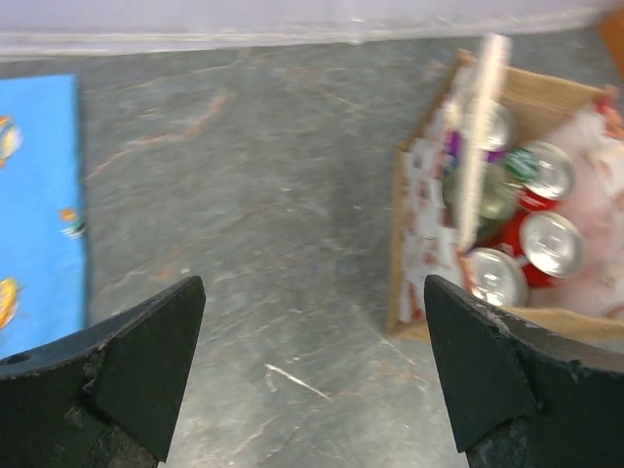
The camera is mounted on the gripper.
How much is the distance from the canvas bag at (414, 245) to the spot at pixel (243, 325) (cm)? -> 17.8
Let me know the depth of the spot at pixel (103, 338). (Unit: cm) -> 8.6
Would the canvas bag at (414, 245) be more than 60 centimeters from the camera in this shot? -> Nope
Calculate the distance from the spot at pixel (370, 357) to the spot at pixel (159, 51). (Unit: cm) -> 41.5
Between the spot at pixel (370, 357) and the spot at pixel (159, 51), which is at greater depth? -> spot at pixel (159, 51)
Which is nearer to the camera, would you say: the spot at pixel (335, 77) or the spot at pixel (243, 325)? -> spot at pixel (243, 325)
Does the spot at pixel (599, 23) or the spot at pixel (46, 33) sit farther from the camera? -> spot at pixel (599, 23)
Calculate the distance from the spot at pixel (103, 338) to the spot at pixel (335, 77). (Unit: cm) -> 43.9
